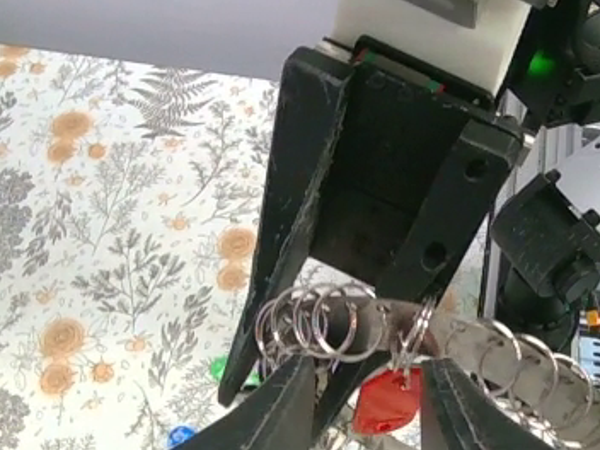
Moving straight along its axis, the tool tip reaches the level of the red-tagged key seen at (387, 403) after 3 cm.
